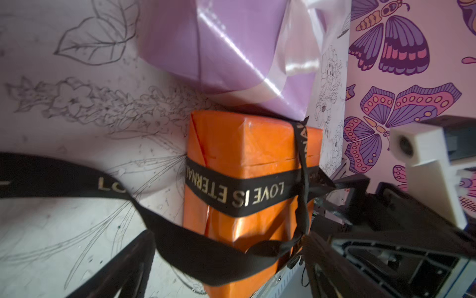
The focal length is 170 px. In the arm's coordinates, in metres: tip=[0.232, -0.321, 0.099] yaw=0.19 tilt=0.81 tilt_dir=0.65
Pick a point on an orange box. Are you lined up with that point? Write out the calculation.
Orange box: at (243, 146)
Spot straight below the gripper: (167, 194)
Gap right in the picture ≈ 0.019 m
Gap up in the picture ≈ 0.047 m
Picture right, in the arm's axes = (cos(yaw), sin(yaw)) = (cos(0.19), sin(0.19)) = (0.982, 0.189)
Picture up, in the arm's axes = (-sin(yaw), cos(yaw)) = (-0.189, 0.982)
Move = gap right · picture right + gap up · picture up = 0.019 · (0.982, 0.189) + 0.047 · (-0.189, 0.982) = (0.010, 0.050) m
Target = tip + move = (0.232, -0.321) + (0.010, 0.050) = (0.242, -0.271) m
Distance to move = √(0.010² + 0.050²) = 0.051 m
Lined up (within 0.02 m)? 0.051 ≥ 0.02, so no
